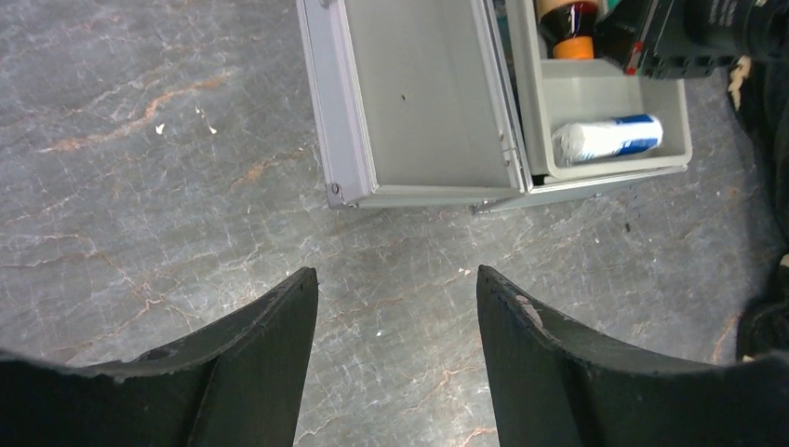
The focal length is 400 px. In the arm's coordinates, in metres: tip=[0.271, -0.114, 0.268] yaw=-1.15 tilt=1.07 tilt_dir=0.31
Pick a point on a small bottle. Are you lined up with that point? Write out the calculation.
Small bottle: pixel (573, 42)
Going straight down, the gripper lands at: (347, 288)
Error right in the picture ~ 0.155 m
Error up in the picture ~ 0.180 m
Picture right, in the arm's axes = (cos(yaw), sin(yaw)) = (cos(-1.15), sin(-1.15)) = (0.408, -0.913)
Picture up, in the arm's axes = (-sin(yaw), cos(yaw)) = (0.913, 0.408)
Move = error right * picture right + error up * picture up = 0.155 * (0.408, -0.913) + 0.180 * (0.913, 0.408) = (0.228, -0.068) m
New position = tip + move = (0.271, -0.114) + (0.228, -0.068) = (0.499, -0.182) m
Distance to move = sqrt(0.228**2 + (-0.068)**2) = 0.238 m
Lined up (within 0.02 m)? 0.238 >= 0.02, so no
